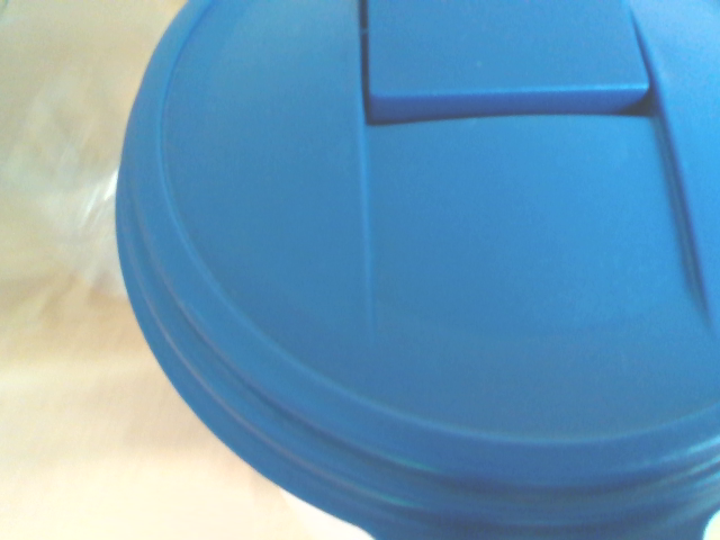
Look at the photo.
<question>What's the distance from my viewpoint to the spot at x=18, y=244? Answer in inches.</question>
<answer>15.1 in</answer>
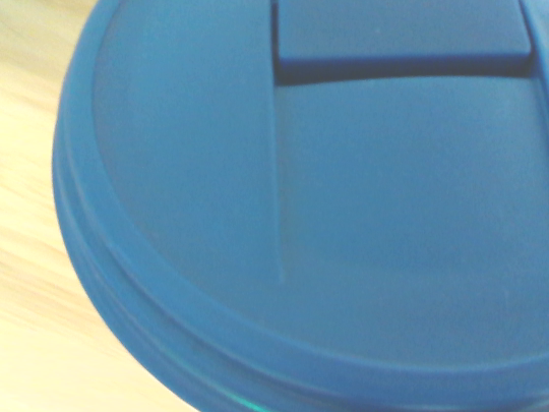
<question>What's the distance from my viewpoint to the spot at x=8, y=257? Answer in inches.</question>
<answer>14.6 in</answer>
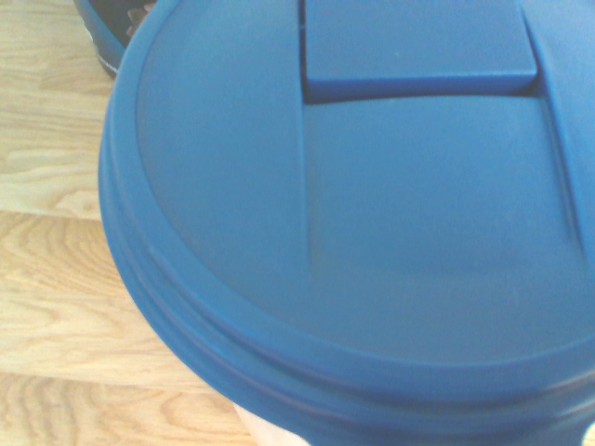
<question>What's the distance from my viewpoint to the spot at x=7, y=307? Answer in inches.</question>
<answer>13.1 in</answer>
